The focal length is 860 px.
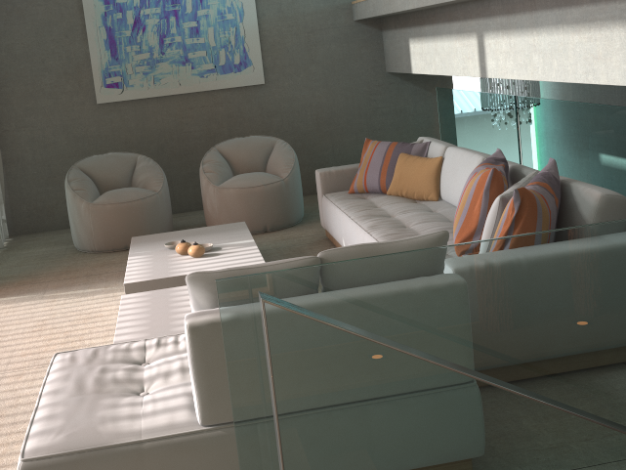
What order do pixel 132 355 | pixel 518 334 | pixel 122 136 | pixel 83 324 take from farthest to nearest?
pixel 122 136, pixel 83 324, pixel 132 355, pixel 518 334

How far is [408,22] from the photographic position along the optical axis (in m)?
7.98

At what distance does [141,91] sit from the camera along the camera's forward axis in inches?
340

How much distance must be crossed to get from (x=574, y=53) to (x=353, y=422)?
10.2 ft

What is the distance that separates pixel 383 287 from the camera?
2.51 meters

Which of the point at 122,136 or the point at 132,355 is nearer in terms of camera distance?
the point at 132,355

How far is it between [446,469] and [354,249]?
0.81 meters

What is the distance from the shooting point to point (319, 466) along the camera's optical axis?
259 centimetres

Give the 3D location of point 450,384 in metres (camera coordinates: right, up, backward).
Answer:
(0.40, -0.44, -2.61)

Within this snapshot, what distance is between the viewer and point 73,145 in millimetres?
8658

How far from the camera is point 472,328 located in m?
2.58

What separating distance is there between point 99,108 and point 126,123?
31 centimetres

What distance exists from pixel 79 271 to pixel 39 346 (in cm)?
182

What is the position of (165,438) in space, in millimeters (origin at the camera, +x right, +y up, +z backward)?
(-491, -672, -2927)

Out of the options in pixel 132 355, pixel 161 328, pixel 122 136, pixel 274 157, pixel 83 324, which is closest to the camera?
pixel 132 355

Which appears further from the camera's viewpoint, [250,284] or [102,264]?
[102,264]

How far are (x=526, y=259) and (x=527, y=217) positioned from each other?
143 centimetres

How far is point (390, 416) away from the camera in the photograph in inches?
102

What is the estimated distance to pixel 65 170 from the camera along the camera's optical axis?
870 cm

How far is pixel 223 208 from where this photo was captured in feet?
24.8

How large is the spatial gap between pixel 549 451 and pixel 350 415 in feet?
2.08

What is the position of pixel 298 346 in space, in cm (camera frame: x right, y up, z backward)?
(-4, -32, -250)

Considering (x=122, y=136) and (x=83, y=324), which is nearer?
(x=83, y=324)
